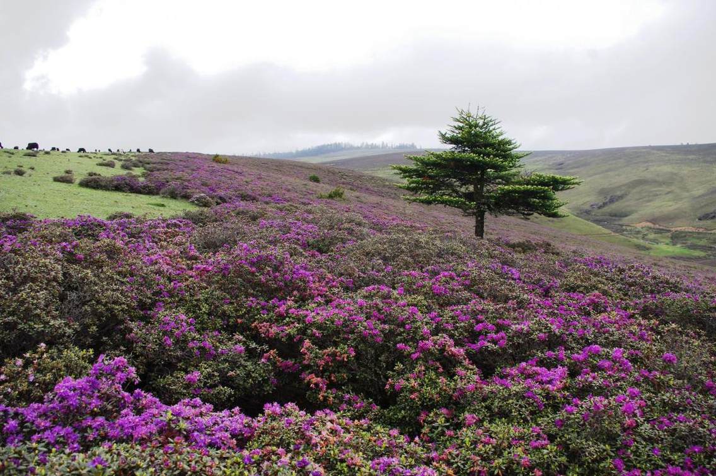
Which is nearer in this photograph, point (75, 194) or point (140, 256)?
point (140, 256)

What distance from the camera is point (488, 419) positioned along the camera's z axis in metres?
6.33

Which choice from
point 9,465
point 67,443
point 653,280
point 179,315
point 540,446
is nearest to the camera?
point 9,465

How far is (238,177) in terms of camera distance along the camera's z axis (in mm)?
37438

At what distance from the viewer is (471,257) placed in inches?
609

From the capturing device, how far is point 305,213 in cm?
2216

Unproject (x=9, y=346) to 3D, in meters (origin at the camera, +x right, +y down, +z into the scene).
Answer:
(-6.16, 1.92, 6.55)

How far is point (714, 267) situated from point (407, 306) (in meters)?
54.4

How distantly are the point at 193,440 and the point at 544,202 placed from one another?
19428 mm

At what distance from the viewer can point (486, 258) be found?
1591 centimetres

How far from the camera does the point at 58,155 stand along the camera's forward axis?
127ft

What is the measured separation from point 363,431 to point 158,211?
17.7 metres

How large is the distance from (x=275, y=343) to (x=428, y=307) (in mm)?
4248

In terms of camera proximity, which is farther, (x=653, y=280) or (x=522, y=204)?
(x=522, y=204)

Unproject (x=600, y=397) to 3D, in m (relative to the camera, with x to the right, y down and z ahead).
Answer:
(4.00, 2.63, 6.12)

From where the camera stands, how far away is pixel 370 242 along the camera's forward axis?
52.5 ft

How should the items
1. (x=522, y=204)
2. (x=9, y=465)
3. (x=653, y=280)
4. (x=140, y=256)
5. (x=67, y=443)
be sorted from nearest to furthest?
(x=9, y=465) < (x=67, y=443) < (x=140, y=256) < (x=653, y=280) < (x=522, y=204)

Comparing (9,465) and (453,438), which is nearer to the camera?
(9,465)

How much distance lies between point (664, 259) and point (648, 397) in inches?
2076

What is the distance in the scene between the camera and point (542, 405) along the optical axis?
634 cm

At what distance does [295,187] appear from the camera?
128 feet

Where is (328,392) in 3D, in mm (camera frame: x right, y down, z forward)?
(-597, 3073, 7395)

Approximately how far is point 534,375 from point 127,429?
7.03 metres
